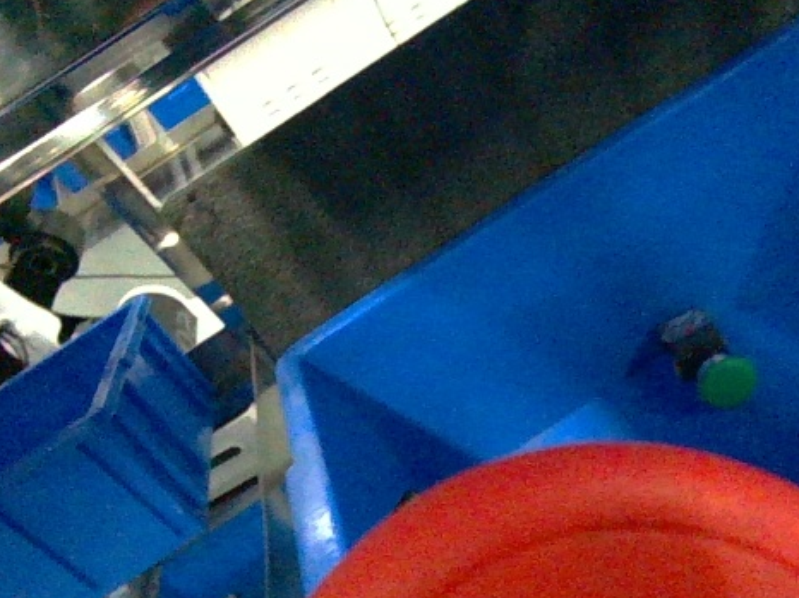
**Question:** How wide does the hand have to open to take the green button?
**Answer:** 3.7 cm

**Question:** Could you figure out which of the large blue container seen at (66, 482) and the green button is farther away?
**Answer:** the large blue container

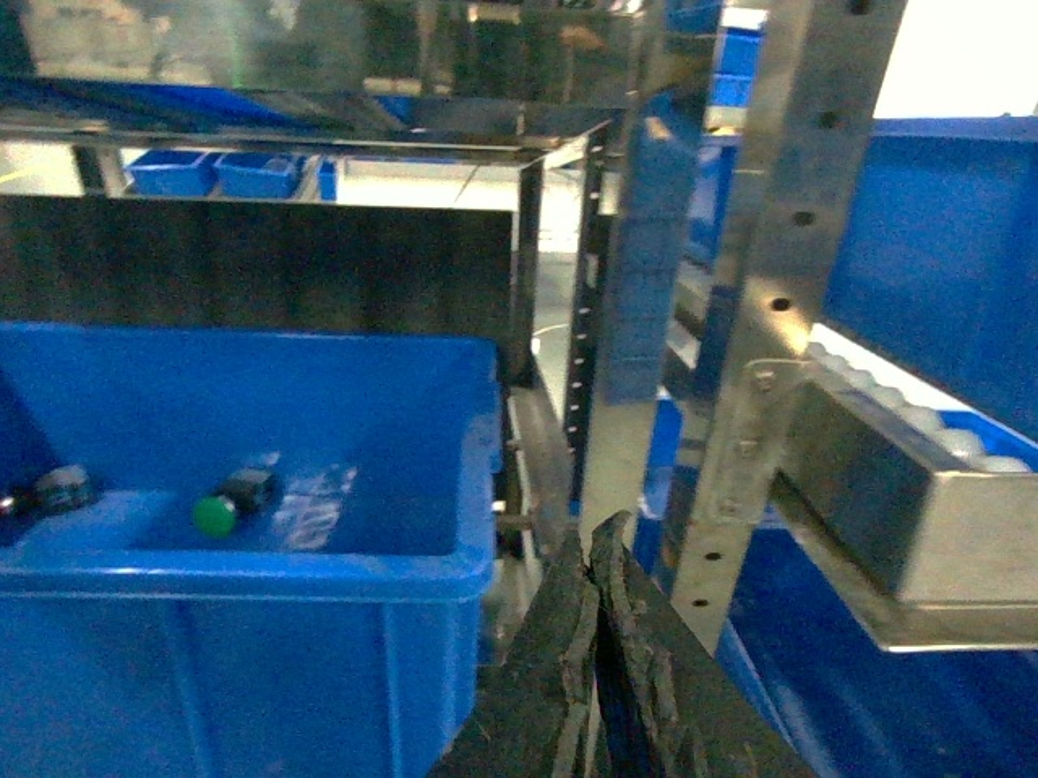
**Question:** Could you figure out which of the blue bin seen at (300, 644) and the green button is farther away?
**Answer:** the green button

